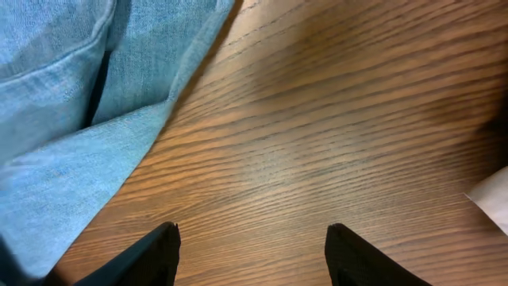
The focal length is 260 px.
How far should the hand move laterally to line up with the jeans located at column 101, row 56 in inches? left: 4.0 inches
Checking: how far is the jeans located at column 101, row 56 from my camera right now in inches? about 6.8 inches
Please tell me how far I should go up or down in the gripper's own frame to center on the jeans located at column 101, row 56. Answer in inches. up: 2.0 inches
